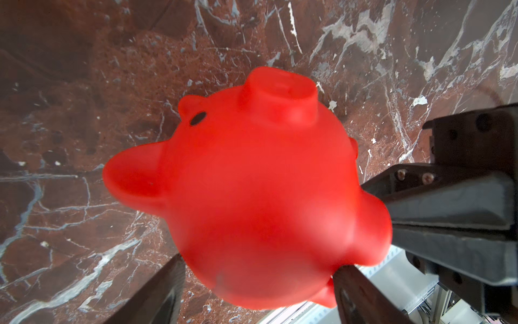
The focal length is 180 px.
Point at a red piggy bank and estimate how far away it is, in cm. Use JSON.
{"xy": [251, 185], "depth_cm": 6.3}
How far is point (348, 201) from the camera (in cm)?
7.0
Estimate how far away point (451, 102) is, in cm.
24.2
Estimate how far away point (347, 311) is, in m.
0.080
